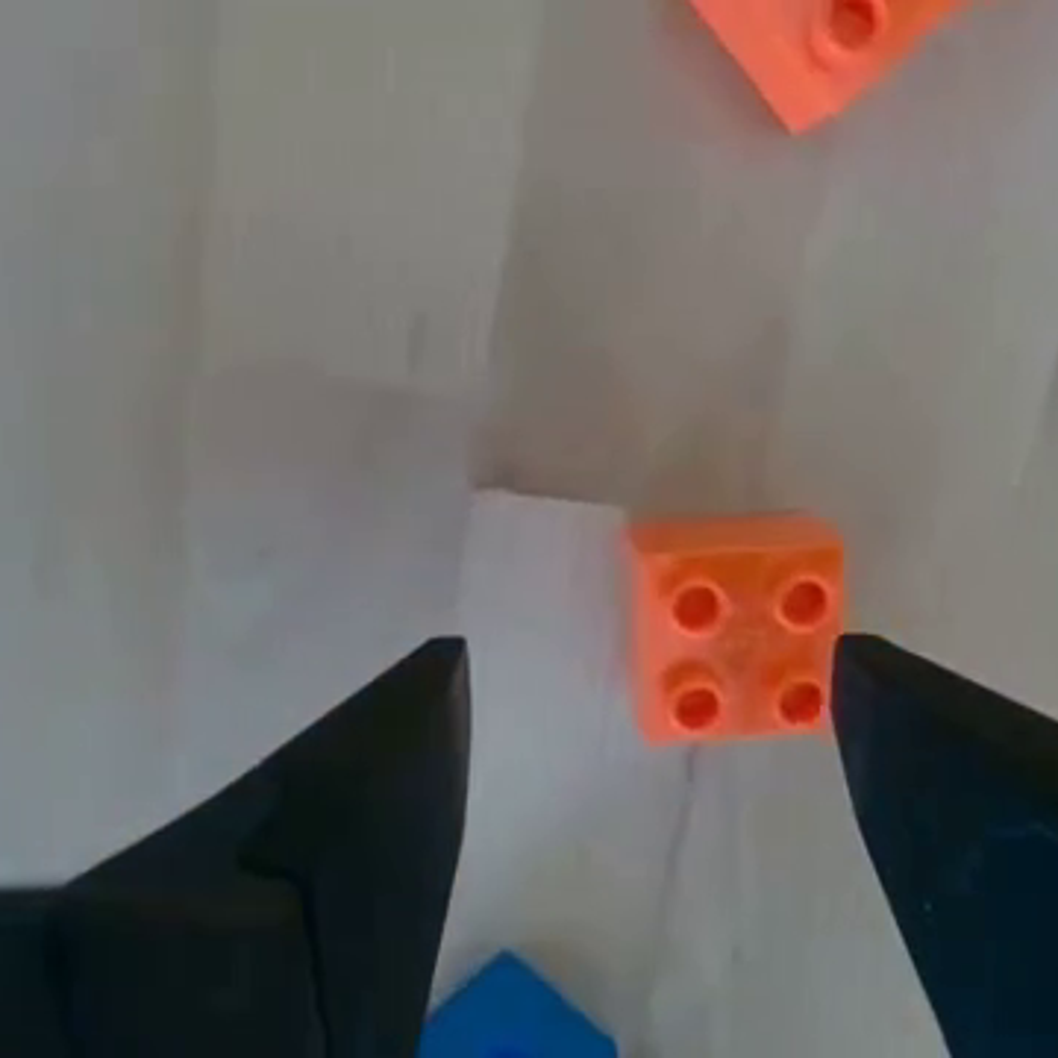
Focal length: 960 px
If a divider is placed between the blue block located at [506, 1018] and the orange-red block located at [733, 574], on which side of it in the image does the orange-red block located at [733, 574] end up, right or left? right
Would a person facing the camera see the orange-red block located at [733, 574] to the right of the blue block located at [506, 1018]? no
